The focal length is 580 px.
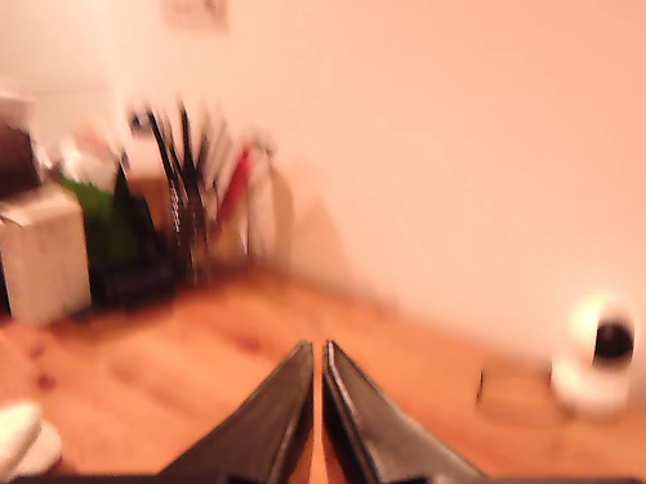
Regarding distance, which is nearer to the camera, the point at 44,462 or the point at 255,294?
the point at 44,462

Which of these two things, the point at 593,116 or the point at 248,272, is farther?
the point at 248,272

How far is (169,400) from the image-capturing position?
2.140 ft

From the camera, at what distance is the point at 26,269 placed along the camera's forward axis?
74.5 cm

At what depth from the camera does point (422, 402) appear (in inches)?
26.44

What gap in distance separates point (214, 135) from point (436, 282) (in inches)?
16.45

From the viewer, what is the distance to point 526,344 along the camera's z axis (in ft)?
2.529

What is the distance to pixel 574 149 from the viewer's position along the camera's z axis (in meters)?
0.660

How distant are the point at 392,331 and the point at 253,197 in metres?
0.319

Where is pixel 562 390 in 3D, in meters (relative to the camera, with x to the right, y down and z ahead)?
(0.277, 0.172, 0.693)

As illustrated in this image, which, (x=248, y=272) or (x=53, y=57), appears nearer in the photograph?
(x=248, y=272)

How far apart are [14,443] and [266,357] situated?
0.310 m

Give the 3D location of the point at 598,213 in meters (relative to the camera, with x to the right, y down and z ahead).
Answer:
(0.309, -0.033, 0.669)

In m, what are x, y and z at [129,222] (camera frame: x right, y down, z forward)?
(-0.283, -0.029, 0.851)

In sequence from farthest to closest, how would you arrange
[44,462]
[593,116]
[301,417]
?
[593,116], [44,462], [301,417]

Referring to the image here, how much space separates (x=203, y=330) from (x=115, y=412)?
18.7cm

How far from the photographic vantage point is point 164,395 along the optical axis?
65.9 cm

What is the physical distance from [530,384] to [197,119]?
2.061 ft

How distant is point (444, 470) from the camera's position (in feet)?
0.262

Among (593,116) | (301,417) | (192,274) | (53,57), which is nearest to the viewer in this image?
(301,417)

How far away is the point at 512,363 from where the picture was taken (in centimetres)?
75.4

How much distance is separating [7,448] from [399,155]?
0.551 meters

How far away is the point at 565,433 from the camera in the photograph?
0.636 m
